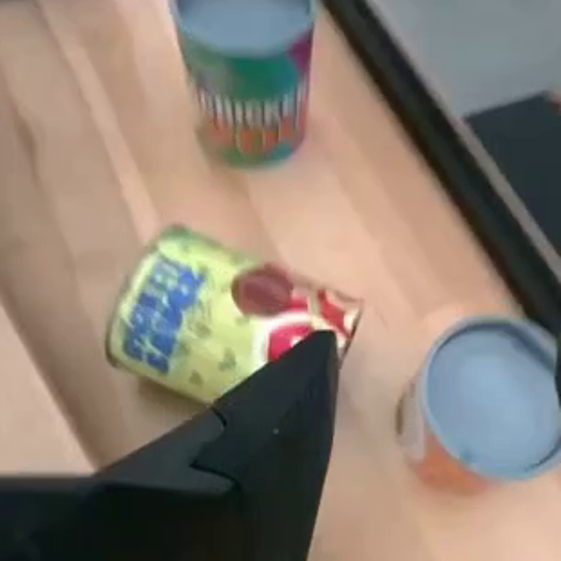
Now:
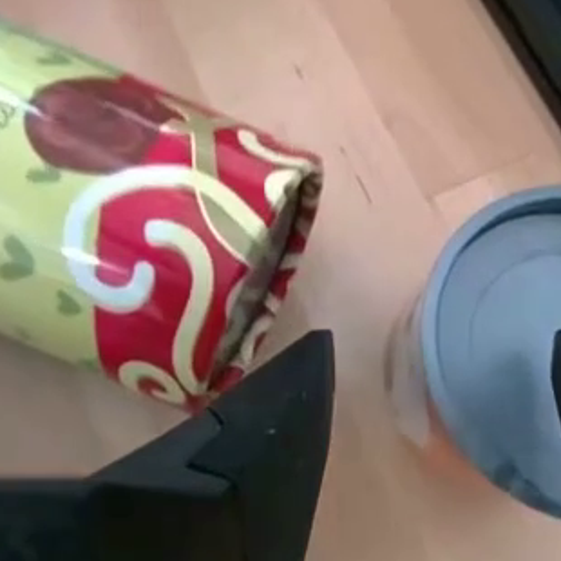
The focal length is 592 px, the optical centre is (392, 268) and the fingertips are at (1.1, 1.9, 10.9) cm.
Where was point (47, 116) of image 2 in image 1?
[241, 290]
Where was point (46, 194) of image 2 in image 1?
[243, 329]
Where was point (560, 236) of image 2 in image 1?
[493, 341]
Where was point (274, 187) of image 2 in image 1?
[348, 319]
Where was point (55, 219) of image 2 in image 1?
[248, 341]
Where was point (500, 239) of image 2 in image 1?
[461, 347]
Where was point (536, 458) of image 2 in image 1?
[491, 444]
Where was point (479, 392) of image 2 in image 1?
[454, 420]
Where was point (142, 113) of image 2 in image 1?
[281, 285]
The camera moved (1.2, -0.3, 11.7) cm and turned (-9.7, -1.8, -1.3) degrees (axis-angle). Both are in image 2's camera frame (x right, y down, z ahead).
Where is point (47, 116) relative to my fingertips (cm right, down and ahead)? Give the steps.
Match in image 1: (241, 290)
Lens distortion: small
Corrected for the turn = (241, 290) rotated by (9.7, 1.8, 1.3) degrees = (260, 186)
Disparity in x = 260 - 47 = 213 px
Pixels from centre = 260 - 392 = -132 px
Depth = (focal length * move right - pixels from centre * move ahead) / disparity = (592 * 1.2 - (-132) * 11.7) / 213 = (710.4 - (-1544.4)) / 213 = 2254.8 / 213 = 10.6 cm
Right of the camera = (x - centre x) * depth / focal length = (47 - 392) * 10.6 / 592 = -6.2 cm
Down from the camera = (y - centre y) * depth / focal length = (116 - 268) * 10.6 / 592 = -2.7 cm
Offset = (right, down, depth) - fingertips = (-6.2, -2.7, 10.6) - (1.1, 1.9, 10.9) = (-7.3, -4.6, -0.3) cm
Between the fingers? no
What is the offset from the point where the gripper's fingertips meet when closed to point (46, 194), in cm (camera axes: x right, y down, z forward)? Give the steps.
Match in image 1: (243, 329)
Lens distortion: small
Corrected for the turn = (243, 329) rotated by (9.7, 1.8, 1.3) degrees = (263, 225)
Disparity in x = 263 - 46 = 217 px
Pixels from centre = 263 - 392 = -129 px
Depth = (focal length * move right - pixels from centre * move ahead) / disparity = (592 * 1.2 - (-129) * 11.7) / 217 = (710.4 - (-1509.3)) / 217 = 2219.7 / 217 = 10.2 cm
Right of the camera = (x - centre x) * depth / focal length = (46 - 392) * 10.2 / 592 = -6.0 cm
Down from the camera = (y - centre y) * depth / focal length = (194 - 268) * 10.2 / 592 = -1.3 cm
Offset = (right, down, depth) - fingertips = (-6.0, -1.3, 10.2) - (1.1, 1.9, 10.9) = (-7.1, -3.2, -0.7) cm
Between the fingers? no
